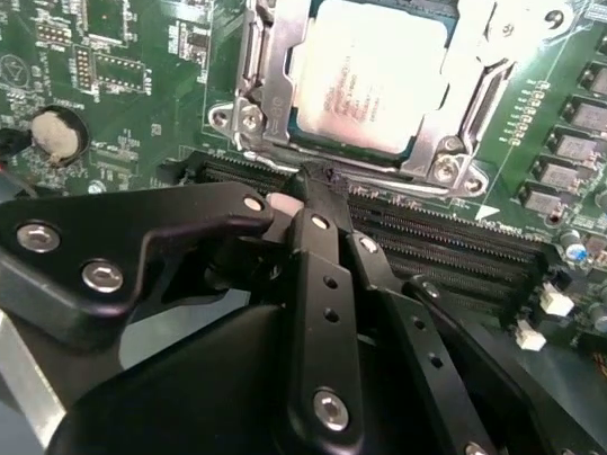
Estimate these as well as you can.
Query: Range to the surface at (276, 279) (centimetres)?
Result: Looks like 10.3 centimetres.
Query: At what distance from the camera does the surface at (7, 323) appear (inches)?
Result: Roughly 2.5 inches from the viewpoint.
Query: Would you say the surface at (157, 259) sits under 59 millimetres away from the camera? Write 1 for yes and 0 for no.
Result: 0
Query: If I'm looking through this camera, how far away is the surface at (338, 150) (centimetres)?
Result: Estimated at 15.7 centimetres.
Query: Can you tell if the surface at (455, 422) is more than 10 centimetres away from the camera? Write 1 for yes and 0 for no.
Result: 0
